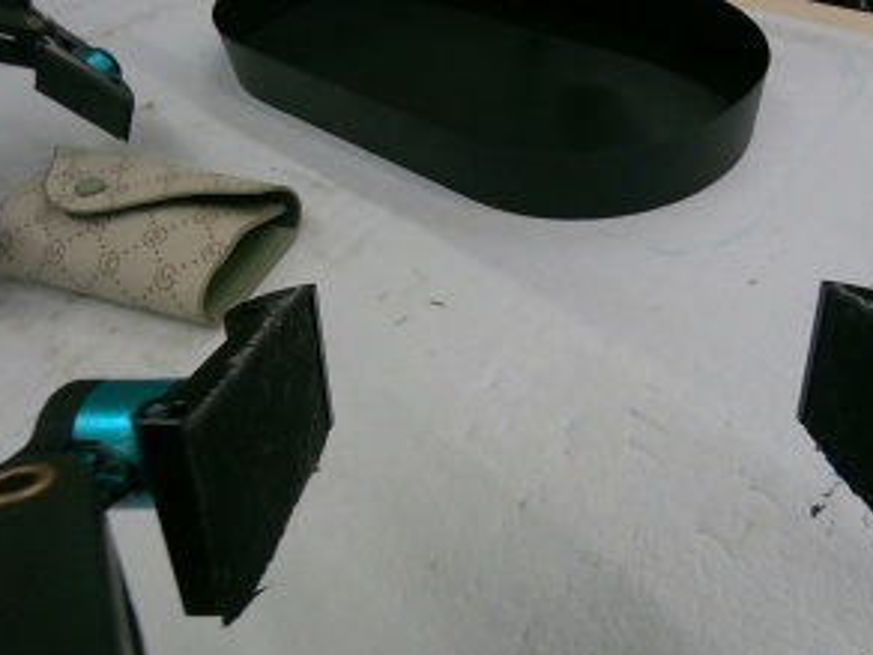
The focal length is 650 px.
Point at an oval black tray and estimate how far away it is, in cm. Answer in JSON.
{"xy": [563, 106], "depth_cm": 29.8}
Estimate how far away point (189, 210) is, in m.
0.226
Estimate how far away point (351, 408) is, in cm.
19.6
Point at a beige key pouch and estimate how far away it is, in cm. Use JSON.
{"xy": [142, 231], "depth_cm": 22.1}
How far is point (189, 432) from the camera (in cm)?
6.9
